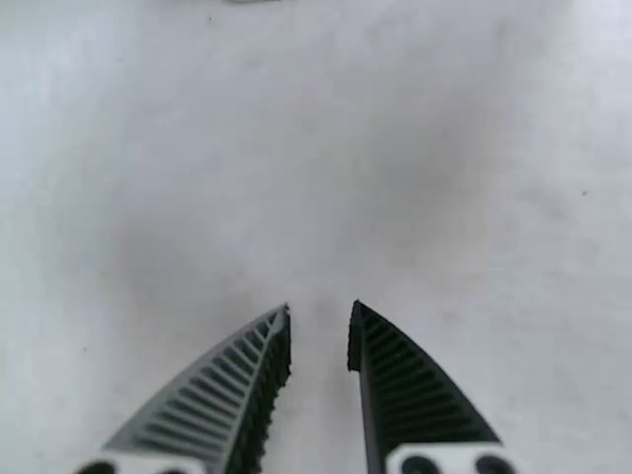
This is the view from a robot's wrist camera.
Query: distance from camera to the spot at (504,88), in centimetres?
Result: Around 14.9 centimeters
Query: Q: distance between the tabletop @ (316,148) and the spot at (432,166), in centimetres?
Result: Around 4.3 centimeters
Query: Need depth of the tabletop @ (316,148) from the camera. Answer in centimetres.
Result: Around 16.8 centimeters
